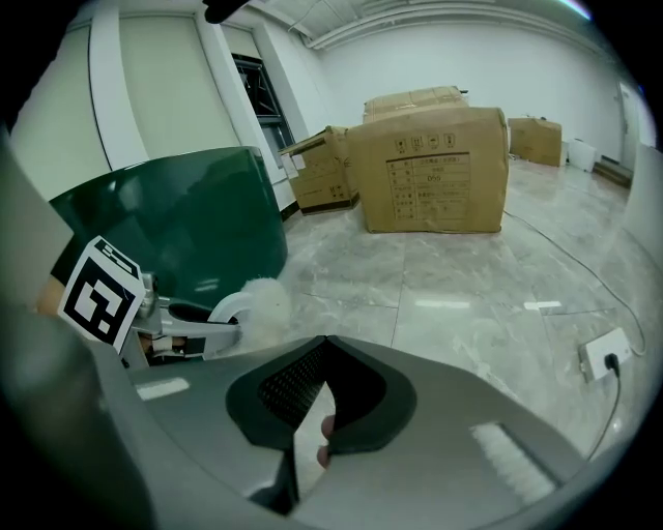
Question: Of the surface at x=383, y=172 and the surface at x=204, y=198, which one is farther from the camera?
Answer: surface at x=383, y=172

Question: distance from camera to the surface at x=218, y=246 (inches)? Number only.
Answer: 15.3

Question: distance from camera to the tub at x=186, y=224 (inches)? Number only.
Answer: 11.6

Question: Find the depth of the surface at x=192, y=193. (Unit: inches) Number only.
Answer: 11.6

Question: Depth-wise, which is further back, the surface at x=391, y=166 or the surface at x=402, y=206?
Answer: surface at x=402, y=206

